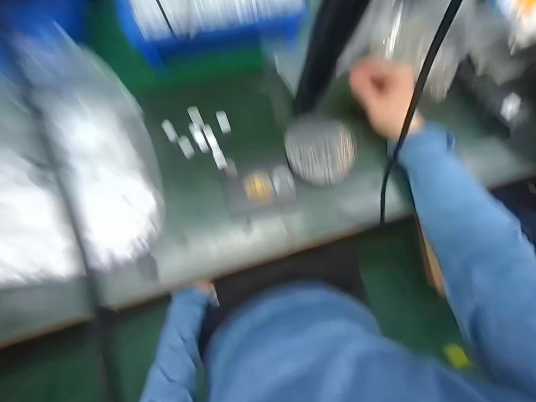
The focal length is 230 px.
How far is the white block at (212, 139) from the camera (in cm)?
38.6
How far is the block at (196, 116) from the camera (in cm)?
38.9
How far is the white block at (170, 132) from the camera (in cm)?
38.0
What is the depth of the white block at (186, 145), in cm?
38.6
